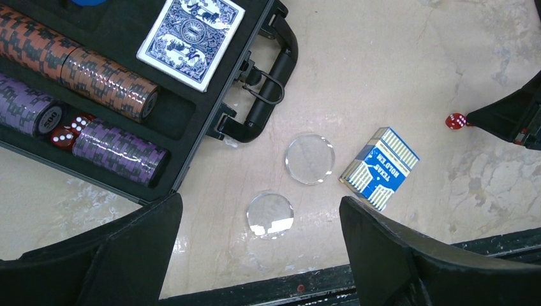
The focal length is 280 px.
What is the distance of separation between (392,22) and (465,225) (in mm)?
321

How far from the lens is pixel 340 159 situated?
0.36 meters

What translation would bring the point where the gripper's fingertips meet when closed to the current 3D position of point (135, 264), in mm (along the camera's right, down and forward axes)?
(-42, 15, -52)

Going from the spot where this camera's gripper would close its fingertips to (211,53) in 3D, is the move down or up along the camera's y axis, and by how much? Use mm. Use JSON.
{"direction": "up", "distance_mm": 120}

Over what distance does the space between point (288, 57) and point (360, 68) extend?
108 mm

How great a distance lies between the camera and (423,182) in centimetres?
39.6

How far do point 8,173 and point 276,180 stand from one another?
281 mm

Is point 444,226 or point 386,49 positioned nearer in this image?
point 386,49

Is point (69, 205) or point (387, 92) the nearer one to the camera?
point (69, 205)

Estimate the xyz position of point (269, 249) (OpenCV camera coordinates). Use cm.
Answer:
(-0.6, 12.1, 34.7)

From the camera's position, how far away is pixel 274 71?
0.31m

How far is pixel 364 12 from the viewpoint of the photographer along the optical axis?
359 millimetres

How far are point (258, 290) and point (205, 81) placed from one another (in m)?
0.26

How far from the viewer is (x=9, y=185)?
10.95 inches

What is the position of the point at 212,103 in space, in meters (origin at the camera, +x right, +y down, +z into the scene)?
(-0.061, -0.050, 0.269)

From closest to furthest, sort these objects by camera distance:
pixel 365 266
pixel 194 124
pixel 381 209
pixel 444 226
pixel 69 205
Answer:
pixel 365 266 → pixel 194 124 → pixel 69 205 → pixel 381 209 → pixel 444 226

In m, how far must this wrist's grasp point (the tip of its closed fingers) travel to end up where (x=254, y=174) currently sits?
0.19

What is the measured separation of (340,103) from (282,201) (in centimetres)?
14.7

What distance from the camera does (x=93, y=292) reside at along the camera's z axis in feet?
0.24

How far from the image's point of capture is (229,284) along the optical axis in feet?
1.11

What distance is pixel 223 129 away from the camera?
28.2 cm

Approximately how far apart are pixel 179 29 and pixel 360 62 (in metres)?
0.23

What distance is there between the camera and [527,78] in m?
0.43

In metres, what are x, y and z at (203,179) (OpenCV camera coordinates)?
(-0.083, 0.030, 0.323)

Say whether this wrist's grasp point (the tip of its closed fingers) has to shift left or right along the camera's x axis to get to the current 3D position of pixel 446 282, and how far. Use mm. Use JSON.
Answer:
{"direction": "right", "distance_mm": 45}

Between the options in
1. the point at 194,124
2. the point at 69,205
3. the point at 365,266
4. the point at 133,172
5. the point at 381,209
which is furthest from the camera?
the point at 381,209
